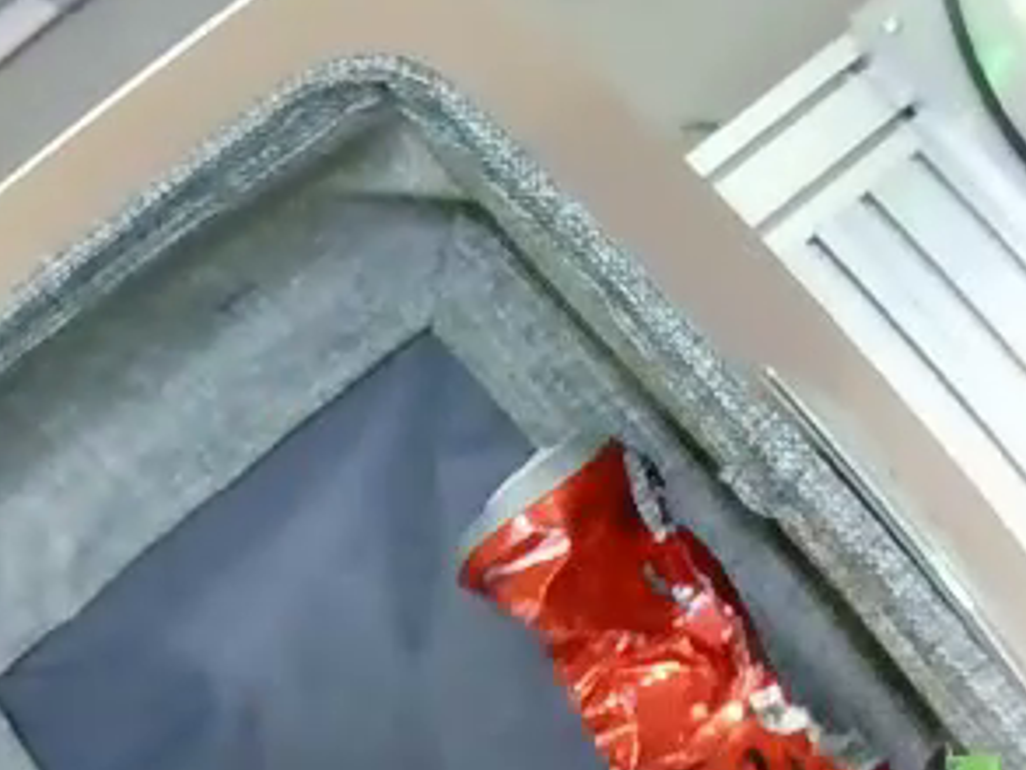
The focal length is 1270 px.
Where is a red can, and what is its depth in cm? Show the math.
Position in the image: (677, 712)
Edges: (600, 755), (750, 635)
Size in the image = sqrt((750 - 600)^2 + (755 - 635)^2) = 192 px
Actual size ≈ 4.3 cm
Depth = focal length * actual size / size in the image = 1270 * 4.3 / 192 = 28.4 cm
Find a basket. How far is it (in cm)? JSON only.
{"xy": [85, 414], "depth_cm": 33.7}
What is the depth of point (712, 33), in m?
1.333
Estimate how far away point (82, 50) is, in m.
1.534
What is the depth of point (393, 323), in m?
0.342
